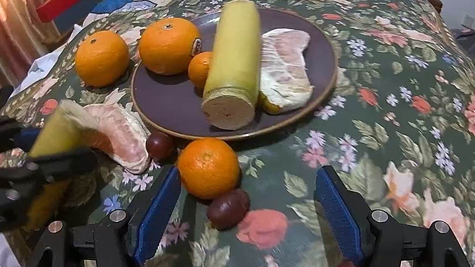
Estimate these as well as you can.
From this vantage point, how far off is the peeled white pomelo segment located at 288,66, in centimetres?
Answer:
17.9
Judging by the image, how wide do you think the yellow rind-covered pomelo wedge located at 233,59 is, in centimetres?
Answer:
3.5
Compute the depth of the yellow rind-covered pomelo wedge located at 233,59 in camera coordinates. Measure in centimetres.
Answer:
14.9
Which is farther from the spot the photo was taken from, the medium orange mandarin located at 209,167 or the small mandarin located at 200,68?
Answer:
small mandarin
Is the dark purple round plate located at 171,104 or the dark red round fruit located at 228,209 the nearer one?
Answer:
dark red round fruit
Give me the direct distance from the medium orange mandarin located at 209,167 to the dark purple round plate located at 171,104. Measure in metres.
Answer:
0.092
